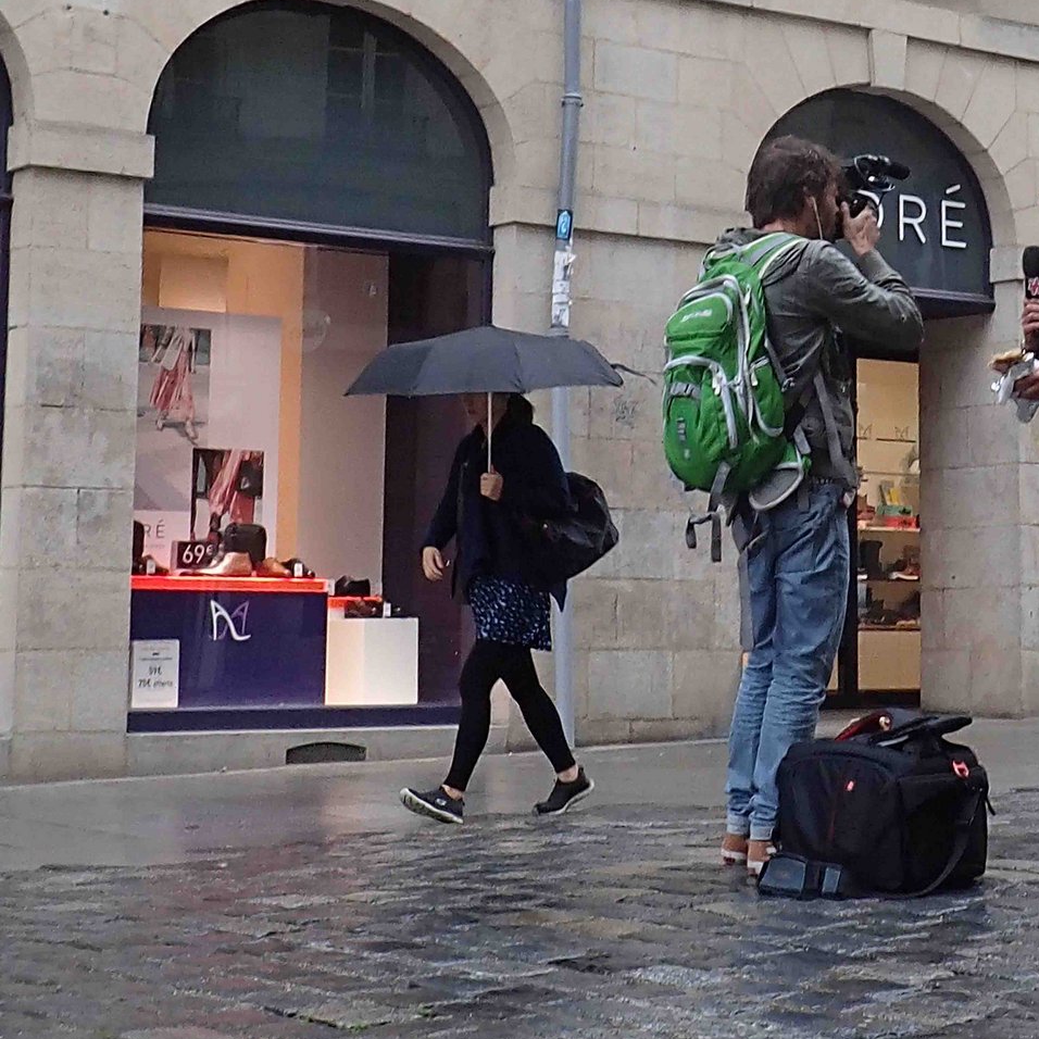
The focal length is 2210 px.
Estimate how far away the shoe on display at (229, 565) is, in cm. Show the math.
Endpoints: (198, 570), (254, 571)
Actual size ~ 30.9 cm
Size in the image = sqrt((254 - 198)**2 + (571 - 570)**2) = 56 px
Depth = focal length * actual size / size in the image = 2210 * 30.9 / 56 = 1219.4 cm
